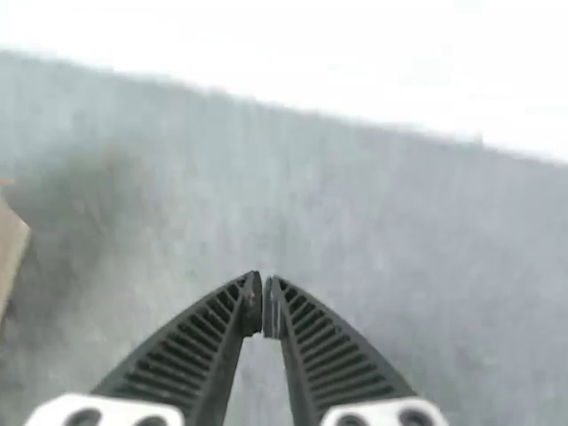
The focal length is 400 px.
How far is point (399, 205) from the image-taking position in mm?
381

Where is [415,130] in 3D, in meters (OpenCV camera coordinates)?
(0.151, -0.087, 0.450)

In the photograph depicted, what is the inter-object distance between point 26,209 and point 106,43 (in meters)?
0.225

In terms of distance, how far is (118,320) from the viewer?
11.78 inches

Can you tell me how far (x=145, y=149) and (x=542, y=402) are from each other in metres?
0.400

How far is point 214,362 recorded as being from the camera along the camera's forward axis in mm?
90

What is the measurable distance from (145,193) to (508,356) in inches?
12.92

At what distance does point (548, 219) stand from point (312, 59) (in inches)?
11.48

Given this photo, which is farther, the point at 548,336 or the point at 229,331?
the point at 548,336

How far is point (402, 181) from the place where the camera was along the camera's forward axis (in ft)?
1.314

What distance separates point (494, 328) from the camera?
0.306 metres

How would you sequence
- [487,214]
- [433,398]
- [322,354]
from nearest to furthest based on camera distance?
[322,354] < [433,398] < [487,214]

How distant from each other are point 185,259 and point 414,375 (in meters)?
0.194

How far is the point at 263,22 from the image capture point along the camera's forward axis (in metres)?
0.441

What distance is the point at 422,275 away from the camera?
33.3 cm

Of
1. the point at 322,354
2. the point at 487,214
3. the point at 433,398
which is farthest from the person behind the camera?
the point at 487,214

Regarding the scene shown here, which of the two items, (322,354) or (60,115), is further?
(60,115)

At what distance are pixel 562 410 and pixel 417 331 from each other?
0.105 meters

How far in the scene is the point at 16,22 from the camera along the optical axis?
1.538ft

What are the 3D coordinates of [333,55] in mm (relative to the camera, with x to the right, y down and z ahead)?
(60, -173, 455)

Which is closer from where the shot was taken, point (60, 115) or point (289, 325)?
point (289, 325)

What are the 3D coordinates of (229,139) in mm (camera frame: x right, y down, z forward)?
(-54, -74, 431)

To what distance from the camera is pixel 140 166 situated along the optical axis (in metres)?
0.403
